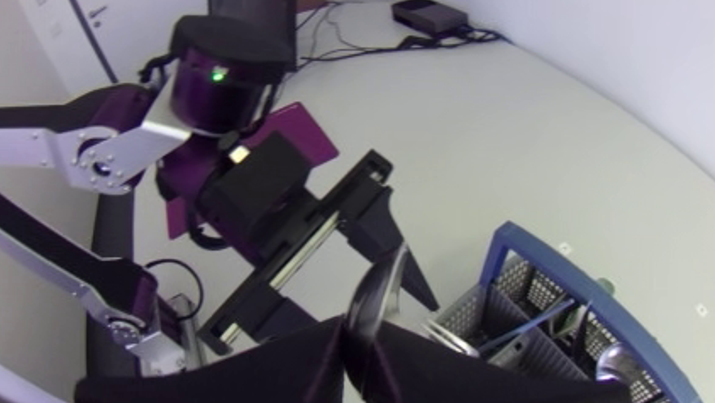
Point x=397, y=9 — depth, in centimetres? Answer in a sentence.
The range from the camera to point x=397, y=9 is 107.1 cm.
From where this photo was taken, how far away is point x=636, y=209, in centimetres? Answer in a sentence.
The z-distance from the camera to point x=636, y=209 is 48.8 cm.
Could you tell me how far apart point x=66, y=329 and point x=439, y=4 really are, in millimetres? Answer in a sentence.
The 3D distance between point x=66, y=329 and point x=439, y=4 comes to 1922 mm.
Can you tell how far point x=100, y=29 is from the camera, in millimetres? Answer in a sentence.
In camera coordinates, point x=100, y=29 has a depth of 1971 mm.
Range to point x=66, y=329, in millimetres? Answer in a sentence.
Point x=66, y=329 has a depth from the camera of 1273 mm.
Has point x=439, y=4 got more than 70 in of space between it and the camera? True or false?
False
